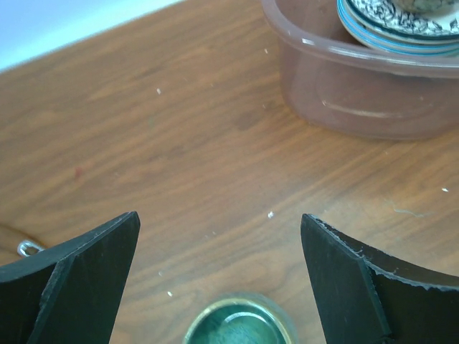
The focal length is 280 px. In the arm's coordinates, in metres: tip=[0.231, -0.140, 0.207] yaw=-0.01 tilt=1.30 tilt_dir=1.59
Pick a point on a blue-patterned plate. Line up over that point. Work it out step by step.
Blue-patterned plate: pixel (431, 28)
Where the gripper would land: (245, 270)
Offset right in the image ≈ 0.252 m
Offset up in the image ≈ 0.282 m
Image right, in the arm's axes = (cos(yaw), sin(yaw)) = (cos(-0.01), sin(-0.01)) = (1.000, -0.010)
Image up, in the arm's axes = (-sin(yaw), cos(yaw)) = (0.010, 1.000)
Move = offset right × image right + offset up × image up = 0.252 × (1.000, -0.010) + 0.282 × (0.010, 1.000) = (0.255, 0.279) m
Goal = tip + move = (0.231, -0.140) + (0.255, 0.279) = (0.486, 0.139) m
Length of the move = √(0.255² + 0.279²) = 0.378 m
Already lined up (within 0.02 m)? 0.378 ≥ 0.02, so no
